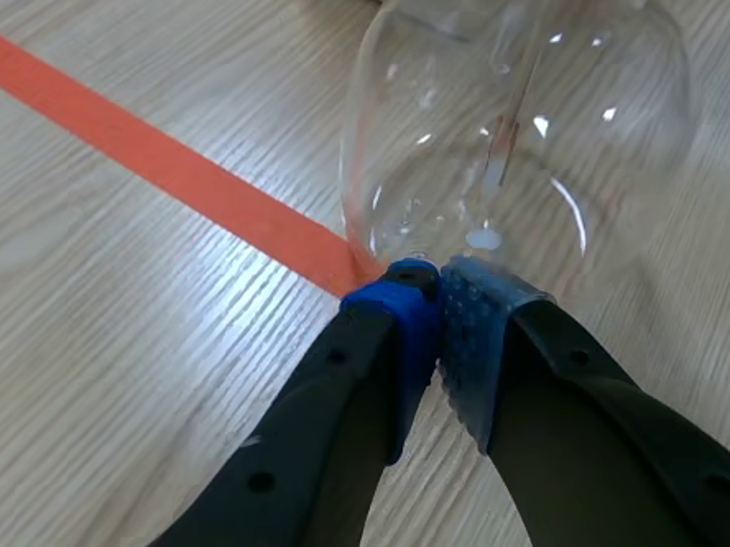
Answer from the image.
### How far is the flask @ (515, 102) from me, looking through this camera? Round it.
Around 14 centimetres.

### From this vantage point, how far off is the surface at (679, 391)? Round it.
Around 19 centimetres.

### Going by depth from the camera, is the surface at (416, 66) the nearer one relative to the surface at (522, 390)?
No.

